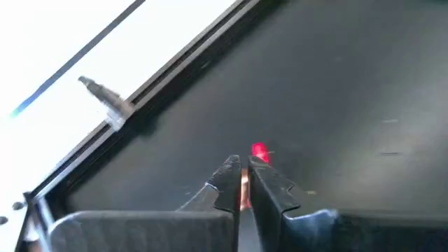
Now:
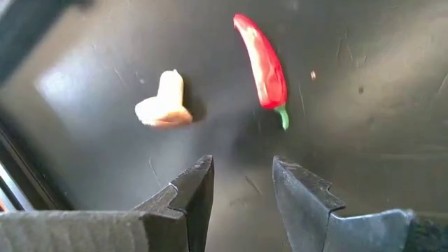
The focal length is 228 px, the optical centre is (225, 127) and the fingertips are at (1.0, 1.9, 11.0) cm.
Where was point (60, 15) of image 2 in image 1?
[130, 141]
